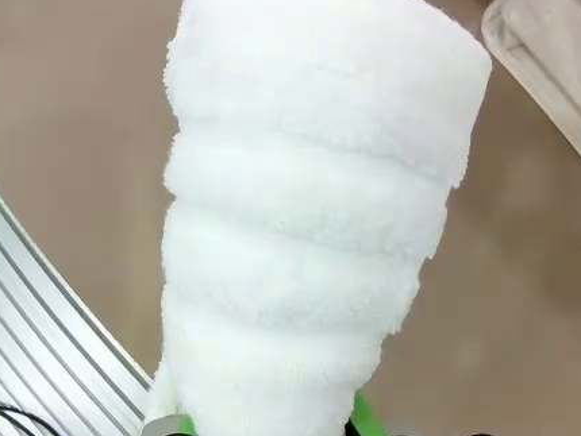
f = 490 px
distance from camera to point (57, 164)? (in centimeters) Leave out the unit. 31.8
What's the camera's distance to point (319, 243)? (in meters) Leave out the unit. 0.096
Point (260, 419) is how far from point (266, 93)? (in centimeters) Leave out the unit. 6.8
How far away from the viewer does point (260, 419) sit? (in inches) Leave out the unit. 3.9
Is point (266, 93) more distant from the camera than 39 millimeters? Yep.
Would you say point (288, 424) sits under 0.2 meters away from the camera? Yep.
